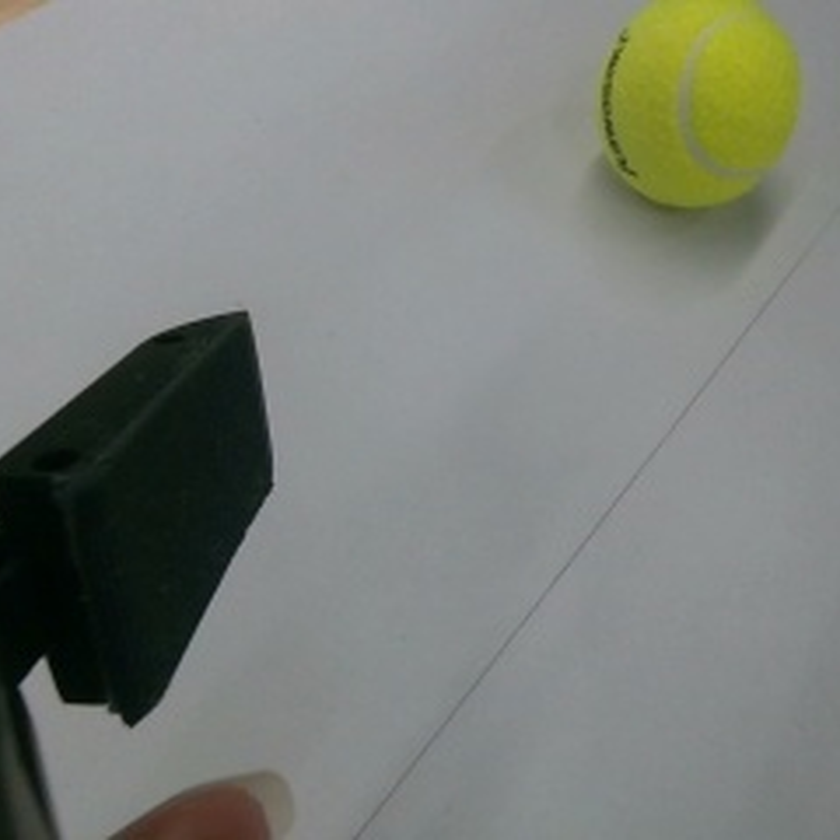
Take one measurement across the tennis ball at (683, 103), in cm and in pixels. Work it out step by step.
True size ≈ 6.2 cm
Edge pixels: (600, 103), (799, 103)
Size in pixels = 799 − 600 = 199 px
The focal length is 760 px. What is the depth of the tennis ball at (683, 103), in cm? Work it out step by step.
Depth = focal length × true size ÷ size in pixels = 760 × 6.2 ÷ 199 = 23.7 cm
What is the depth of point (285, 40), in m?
0.300
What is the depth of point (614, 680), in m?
0.192
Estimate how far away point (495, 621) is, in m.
0.196
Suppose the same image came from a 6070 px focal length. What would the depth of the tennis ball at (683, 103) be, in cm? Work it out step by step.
Depth = focal length × true size ÷ size in pixels = 6070 × 6.2 ÷ 199 = 189.1 cm
